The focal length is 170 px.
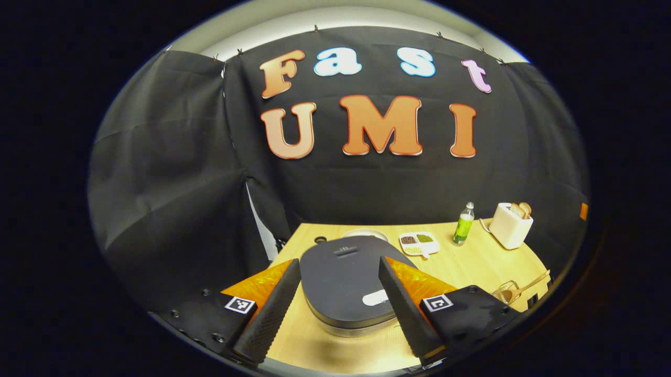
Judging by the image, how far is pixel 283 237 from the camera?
1.107 metres

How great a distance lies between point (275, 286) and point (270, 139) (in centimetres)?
84.9

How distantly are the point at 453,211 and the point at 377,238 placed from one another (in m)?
0.604

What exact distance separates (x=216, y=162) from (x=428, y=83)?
3.578ft

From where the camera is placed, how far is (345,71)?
0.552 m

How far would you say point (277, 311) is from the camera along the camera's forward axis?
0.248 feet

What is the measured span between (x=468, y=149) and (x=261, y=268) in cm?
150.1

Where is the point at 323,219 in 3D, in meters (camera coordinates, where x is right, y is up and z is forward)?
(-0.073, -0.175, 0.889)

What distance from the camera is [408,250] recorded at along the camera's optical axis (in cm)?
54.1

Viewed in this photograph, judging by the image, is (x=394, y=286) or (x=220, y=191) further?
(x=220, y=191)

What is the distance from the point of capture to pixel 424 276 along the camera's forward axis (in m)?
0.099

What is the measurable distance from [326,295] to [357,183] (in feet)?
1.903

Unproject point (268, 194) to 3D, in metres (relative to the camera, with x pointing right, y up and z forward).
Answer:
(-0.427, -0.025, 0.983)

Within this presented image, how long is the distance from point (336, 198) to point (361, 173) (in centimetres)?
18.8

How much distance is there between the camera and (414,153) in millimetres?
647

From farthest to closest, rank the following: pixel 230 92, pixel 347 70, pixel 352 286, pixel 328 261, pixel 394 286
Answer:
pixel 230 92, pixel 347 70, pixel 328 261, pixel 352 286, pixel 394 286

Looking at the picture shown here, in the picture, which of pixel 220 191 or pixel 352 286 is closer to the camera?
pixel 352 286

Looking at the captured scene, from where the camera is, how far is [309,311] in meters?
0.342

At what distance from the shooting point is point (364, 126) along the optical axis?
0.641 meters

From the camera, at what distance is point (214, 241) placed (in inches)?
25.27

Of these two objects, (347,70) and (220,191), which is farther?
(220,191)

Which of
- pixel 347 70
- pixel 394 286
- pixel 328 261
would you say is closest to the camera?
pixel 394 286

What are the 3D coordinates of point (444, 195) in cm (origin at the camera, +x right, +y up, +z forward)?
(51.8, -2.5, 68.6)
